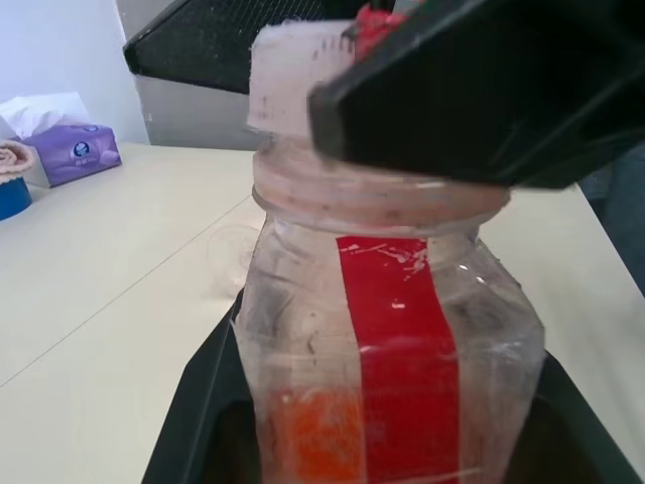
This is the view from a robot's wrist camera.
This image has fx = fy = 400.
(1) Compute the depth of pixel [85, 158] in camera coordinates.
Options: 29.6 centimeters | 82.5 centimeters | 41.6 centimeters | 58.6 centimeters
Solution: 58.6 centimeters
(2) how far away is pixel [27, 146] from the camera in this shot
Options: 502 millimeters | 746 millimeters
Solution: 502 millimeters
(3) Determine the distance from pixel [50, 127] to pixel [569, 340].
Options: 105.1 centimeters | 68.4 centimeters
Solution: 68.4 centimeters
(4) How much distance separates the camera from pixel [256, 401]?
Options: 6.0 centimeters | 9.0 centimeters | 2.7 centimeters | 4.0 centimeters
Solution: 6.0 centimeters
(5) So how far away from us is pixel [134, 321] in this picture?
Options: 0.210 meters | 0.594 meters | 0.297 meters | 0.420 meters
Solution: 0.297 meters
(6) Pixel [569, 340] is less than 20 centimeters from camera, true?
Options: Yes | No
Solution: No
